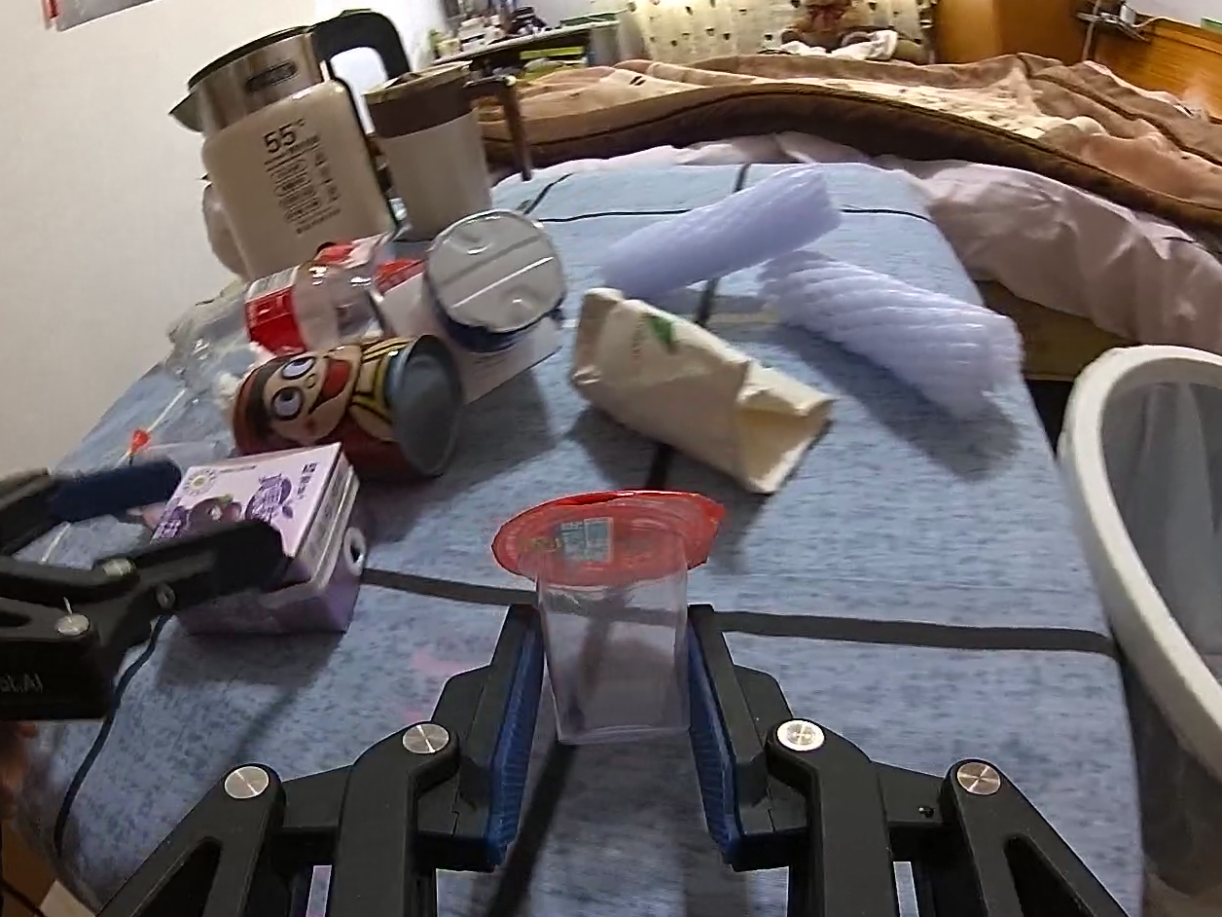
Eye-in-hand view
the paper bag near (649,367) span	8.9 cm
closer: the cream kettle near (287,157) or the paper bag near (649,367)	The paper bag
